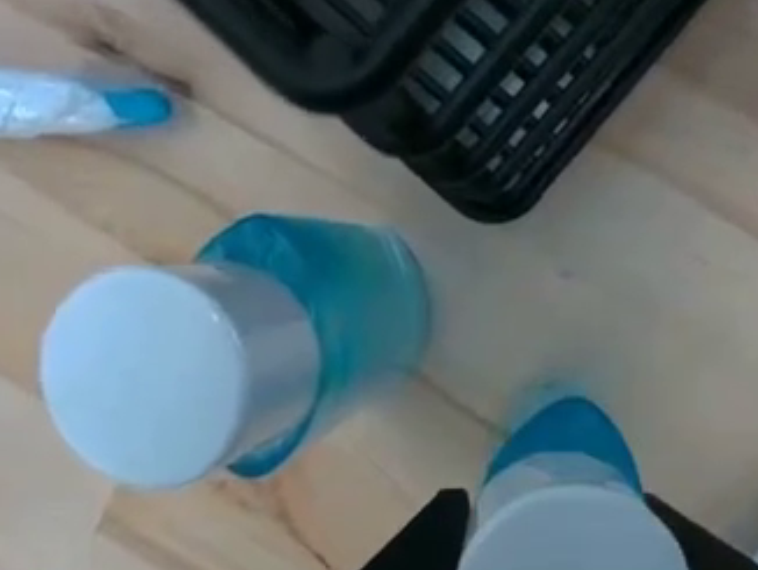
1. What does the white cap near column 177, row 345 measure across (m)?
0.028
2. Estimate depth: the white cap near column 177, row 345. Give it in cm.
7.1
